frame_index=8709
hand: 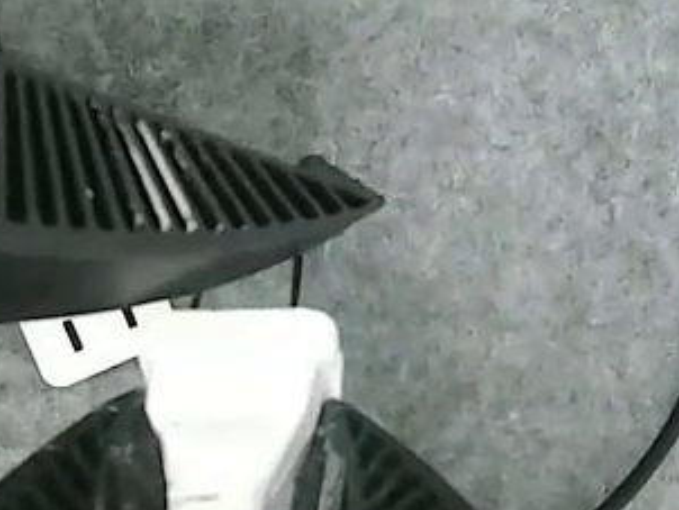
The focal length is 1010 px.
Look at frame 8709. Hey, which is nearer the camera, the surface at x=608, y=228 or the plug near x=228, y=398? The plug near x=228, y=398 is closer.
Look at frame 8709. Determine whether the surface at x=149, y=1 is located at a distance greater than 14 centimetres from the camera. Yes.
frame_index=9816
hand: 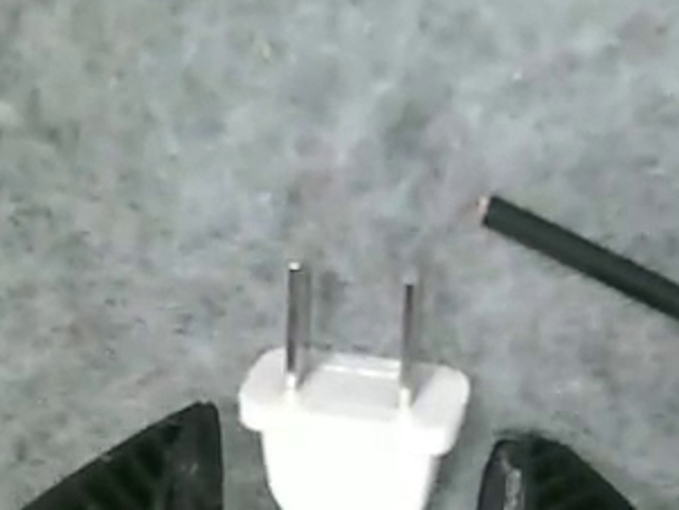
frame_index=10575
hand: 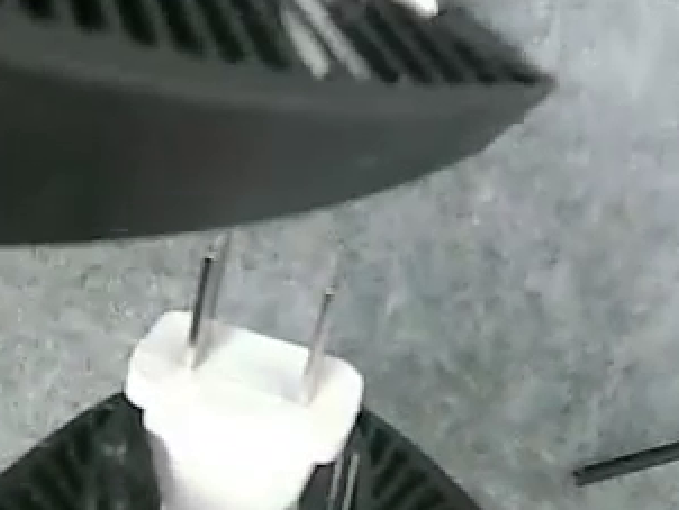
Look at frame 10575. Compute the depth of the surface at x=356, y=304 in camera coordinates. Approximately 21.7 centimetres.
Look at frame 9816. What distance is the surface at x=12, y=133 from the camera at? It's roughly 11.3 centimetres from the lens.
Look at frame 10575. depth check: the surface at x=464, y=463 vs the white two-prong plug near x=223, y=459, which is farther The surface at x=464, y=463 is the farther one.
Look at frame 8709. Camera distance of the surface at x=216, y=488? It's 10.9 centimetres away.
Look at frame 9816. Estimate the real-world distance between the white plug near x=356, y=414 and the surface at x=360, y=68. It comes to 3.9 centimetres.
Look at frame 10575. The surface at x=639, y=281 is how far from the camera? Looks like 23.3 centimetres.
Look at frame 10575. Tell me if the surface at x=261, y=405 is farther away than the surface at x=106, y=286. No.
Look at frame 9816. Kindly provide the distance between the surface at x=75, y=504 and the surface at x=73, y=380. They're about 2.6 centimetres apart.
